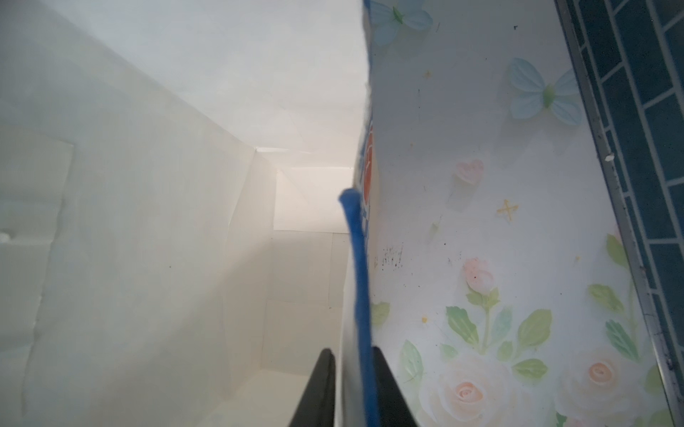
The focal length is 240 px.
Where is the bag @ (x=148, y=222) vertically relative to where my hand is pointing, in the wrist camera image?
0.007 m up in the tool frame.
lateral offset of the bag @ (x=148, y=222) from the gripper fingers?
My estimate is 0.149 m left.
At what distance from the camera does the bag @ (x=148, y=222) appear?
Estimated at 0.180 m.
